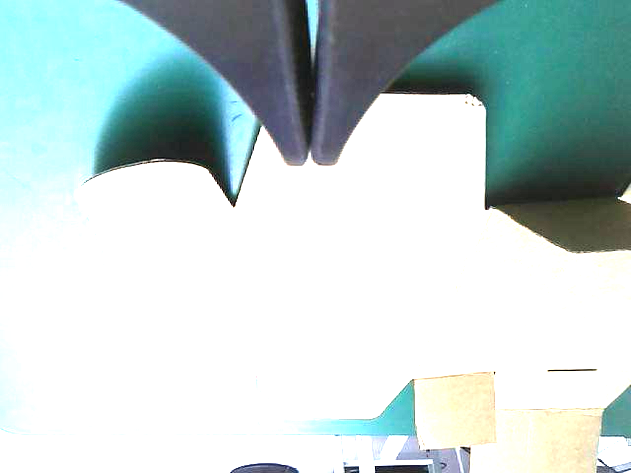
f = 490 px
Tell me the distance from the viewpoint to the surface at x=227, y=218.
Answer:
approximately 0.36 metres
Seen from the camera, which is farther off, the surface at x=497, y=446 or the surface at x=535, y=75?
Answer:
the surface at x=497, y=446
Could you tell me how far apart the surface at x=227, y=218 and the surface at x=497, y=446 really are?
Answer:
approximately 0.48 metres
